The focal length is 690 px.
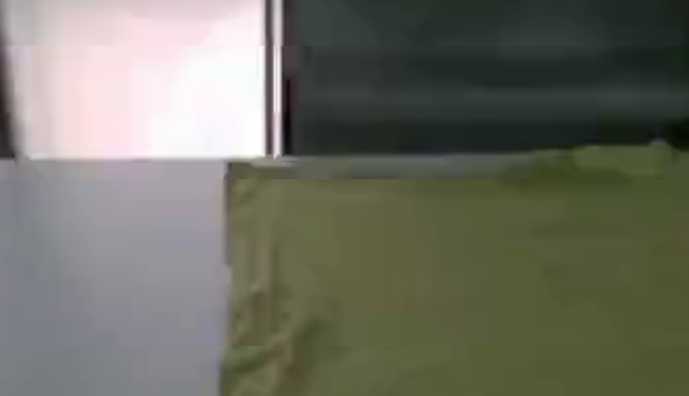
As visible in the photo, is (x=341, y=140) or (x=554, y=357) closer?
(x=554, y=357)

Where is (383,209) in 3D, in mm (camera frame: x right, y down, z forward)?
(27, 10, 523)

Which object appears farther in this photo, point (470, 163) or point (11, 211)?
point (470, 163)

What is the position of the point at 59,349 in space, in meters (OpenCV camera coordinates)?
(-0.143, 0.075, 0.326)

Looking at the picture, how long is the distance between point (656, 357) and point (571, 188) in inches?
9.88

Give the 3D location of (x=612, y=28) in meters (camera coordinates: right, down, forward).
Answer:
(0.572, -0.362, 1.605)

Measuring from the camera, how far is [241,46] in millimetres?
1711

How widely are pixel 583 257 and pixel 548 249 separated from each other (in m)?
0.023

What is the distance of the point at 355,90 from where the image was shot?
1229mm

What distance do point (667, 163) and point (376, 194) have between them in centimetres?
28.2

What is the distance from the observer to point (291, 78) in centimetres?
106.9

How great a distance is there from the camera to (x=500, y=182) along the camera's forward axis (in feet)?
1.949

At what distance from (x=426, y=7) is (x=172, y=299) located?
4.146 ft

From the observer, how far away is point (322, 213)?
0.513 metres

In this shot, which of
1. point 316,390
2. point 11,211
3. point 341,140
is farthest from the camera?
point 341,140

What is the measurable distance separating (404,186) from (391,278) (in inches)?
6.73

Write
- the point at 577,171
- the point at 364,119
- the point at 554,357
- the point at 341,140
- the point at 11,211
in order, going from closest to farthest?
the point at 554,357
the point at 11,211
the point at 577,171
the point at 364,119
the point at 341,140

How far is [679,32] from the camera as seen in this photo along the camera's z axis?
1631mm

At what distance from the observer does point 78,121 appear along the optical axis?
1744mm

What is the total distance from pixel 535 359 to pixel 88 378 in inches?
8.45

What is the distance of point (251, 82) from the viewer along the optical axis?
174.0 centimetres

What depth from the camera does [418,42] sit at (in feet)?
5.091

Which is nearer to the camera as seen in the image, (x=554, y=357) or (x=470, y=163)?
(x=554, y=357)
